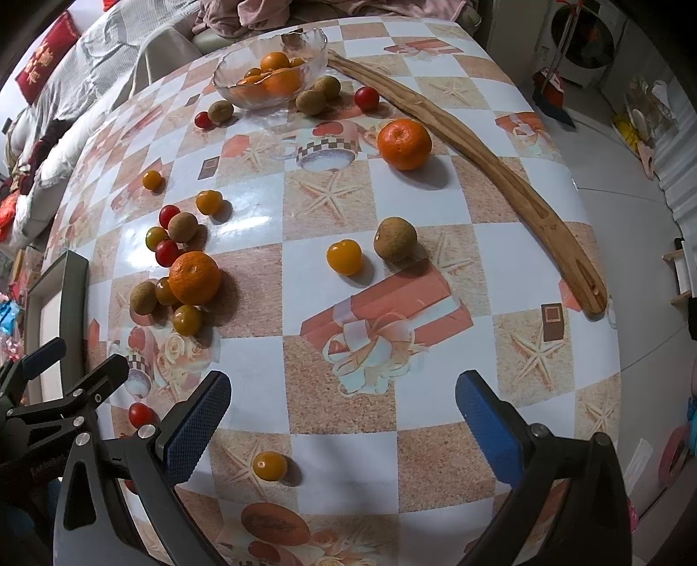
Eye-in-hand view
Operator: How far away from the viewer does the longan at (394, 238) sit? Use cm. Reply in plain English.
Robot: From where the picture was taken, the longan at (394, 238) is about 14.9 centimeters away.
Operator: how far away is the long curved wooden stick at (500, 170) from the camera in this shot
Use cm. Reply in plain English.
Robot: The estimated depth of the long curved wooden stick at (500, 170) from the camera is 15.8 centimeters.
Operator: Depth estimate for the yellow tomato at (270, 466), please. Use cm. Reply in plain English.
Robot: From the look of it, the yellow tomato at (270, 466) is 13.3 centimeters from the camera.
